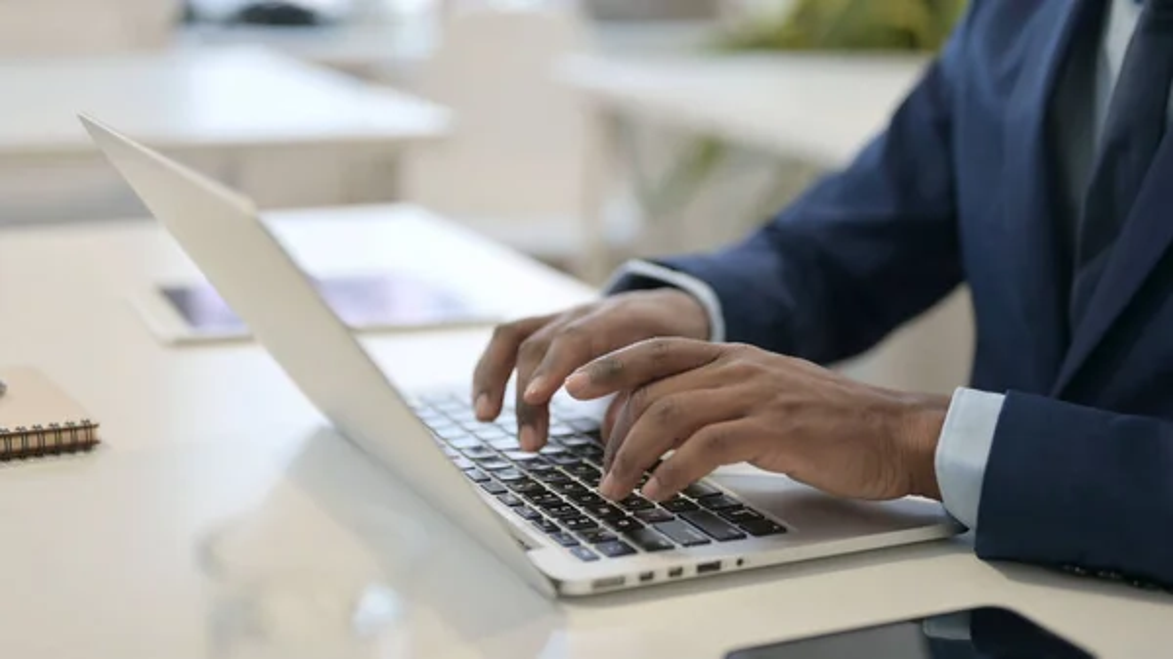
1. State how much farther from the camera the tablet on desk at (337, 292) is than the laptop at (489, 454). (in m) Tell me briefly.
by 0.45 m
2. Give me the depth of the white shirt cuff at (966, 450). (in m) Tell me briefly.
1.25 m or so.
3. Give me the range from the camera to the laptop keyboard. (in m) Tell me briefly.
Close to 1.30 m.
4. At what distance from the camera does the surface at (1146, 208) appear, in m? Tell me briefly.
I'd say 1.36 m.
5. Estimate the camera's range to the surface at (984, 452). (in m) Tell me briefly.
Depth: 1.24 m.
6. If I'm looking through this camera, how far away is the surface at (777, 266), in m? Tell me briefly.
1.60 m, roughly.
